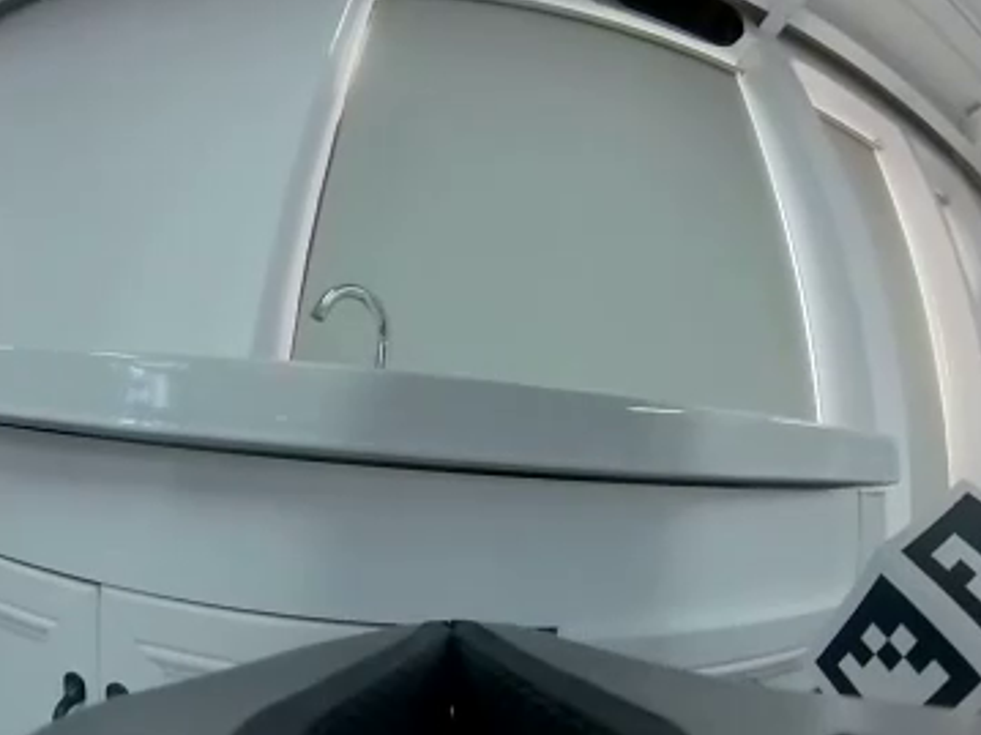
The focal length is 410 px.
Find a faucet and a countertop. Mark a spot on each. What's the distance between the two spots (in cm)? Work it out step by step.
Faucet: at (381, 315), depth ≈ 67.6 cm
Countertop: at (394, 416), depth ≈ 21.8 cm
Difference in the image plane ≈ 20.0 cm
Depth difference = 67.6 − 21.8 = 45.8 cm
Distance = √(difference in the image plane² + depth difference²) = √(20.0² + 45.8²) = 50.0 cm
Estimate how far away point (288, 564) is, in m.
0.22
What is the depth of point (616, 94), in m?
1.13
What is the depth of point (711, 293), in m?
1.04
